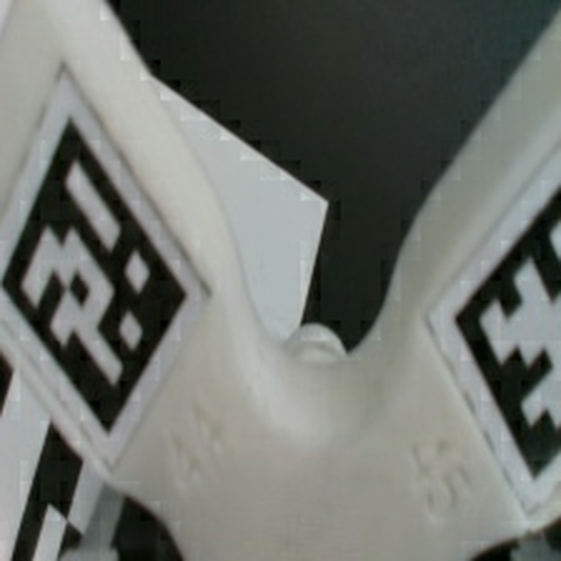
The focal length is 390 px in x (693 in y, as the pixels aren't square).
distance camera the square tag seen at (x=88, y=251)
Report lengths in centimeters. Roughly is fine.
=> 5 cm.
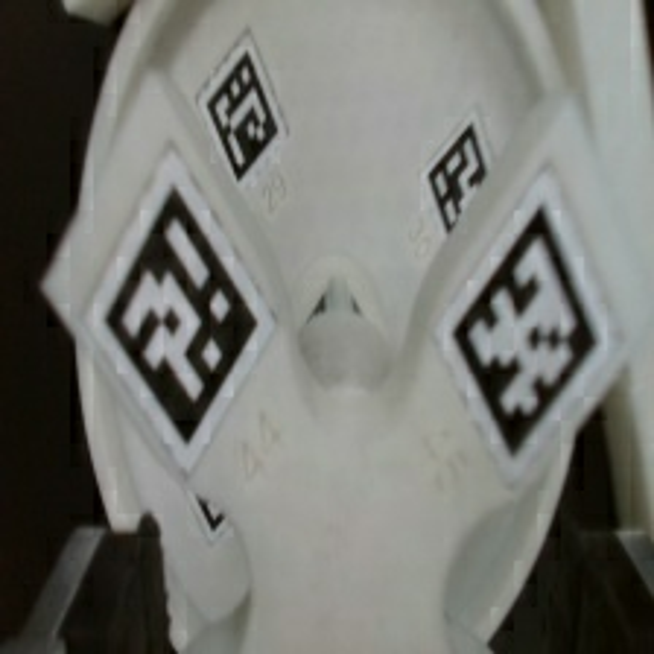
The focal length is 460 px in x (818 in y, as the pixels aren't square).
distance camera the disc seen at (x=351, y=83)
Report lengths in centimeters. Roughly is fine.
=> 18 cm.
